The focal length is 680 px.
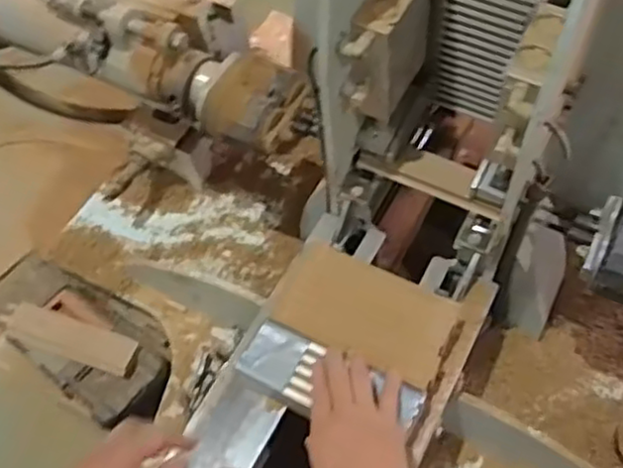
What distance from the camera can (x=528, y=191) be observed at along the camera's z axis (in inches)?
24.36

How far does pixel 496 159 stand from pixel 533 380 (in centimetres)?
37.3

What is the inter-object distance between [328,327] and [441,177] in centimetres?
21.4

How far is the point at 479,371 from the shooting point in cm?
86.3

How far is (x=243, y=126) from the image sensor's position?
0.770 m

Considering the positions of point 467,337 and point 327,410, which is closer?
point 327,410

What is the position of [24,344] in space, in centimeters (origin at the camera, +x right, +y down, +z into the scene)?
(-36.1, 13.9, 89.5)

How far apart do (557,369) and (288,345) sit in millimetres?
387

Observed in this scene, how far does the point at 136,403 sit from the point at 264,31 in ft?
2.411

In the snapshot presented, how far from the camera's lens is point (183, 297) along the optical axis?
3.086 feet

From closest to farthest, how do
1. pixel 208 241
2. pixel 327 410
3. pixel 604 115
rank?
pixel 327 410 < pixel 604 115 < pixel 208 241

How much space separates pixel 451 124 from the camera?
3.323 feet

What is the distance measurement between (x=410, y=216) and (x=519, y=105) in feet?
1.348

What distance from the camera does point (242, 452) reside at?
0.670 m

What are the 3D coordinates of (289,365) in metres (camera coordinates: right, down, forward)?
(-0.020, 0.126, 0.663)

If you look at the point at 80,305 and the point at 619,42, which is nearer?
the point at 619,42

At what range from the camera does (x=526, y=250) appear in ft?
2.501

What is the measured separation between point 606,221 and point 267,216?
0.494 m

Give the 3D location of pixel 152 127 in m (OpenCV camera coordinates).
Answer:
(-0.228, -0.153, 0.996)

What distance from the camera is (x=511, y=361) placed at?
86.6 cm

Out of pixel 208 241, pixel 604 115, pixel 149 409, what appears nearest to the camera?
pixel 604 115

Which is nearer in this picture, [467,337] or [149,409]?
[467,337]

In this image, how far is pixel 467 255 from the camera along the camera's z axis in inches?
28.98
